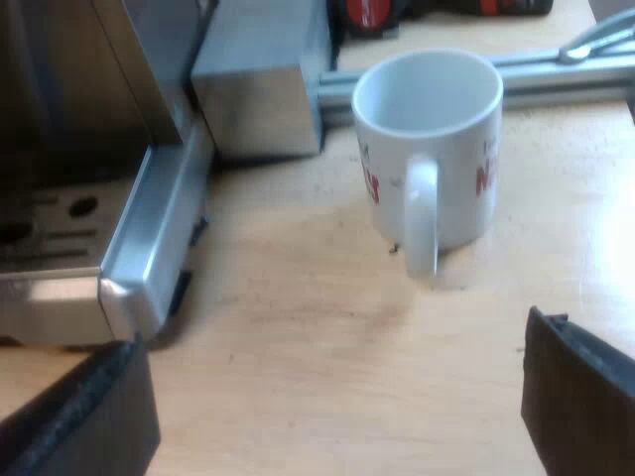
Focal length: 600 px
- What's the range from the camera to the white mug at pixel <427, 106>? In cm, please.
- Maybe 38.0 centimetres.
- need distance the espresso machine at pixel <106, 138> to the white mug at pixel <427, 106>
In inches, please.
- Close to 8.4 inches.
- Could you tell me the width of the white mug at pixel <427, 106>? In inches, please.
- About 3.0 inches across.
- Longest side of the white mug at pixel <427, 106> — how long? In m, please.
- I'd say 0.118 metres.
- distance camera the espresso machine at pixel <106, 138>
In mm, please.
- The espresso machine at pixel <106, 138> sits about 408 millimetres away.
